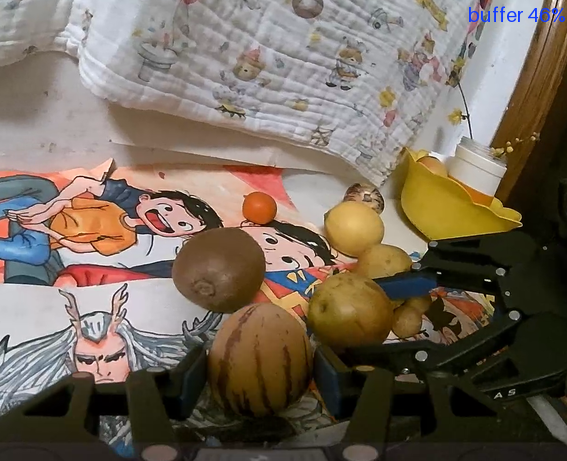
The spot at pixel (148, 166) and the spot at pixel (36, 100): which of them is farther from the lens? the spot at pixel (148, 166)
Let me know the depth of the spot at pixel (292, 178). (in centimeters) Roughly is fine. 44 cm
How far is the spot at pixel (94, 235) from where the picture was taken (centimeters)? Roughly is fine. 23 cm
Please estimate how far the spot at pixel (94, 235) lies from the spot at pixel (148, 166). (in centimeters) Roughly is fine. 11 cm
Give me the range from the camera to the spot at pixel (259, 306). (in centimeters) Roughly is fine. 15 cm
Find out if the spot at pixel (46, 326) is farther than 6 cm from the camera yes
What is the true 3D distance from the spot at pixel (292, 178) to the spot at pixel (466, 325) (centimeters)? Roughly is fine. 27 cm
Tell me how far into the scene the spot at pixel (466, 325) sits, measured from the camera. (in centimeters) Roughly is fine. 31 cm
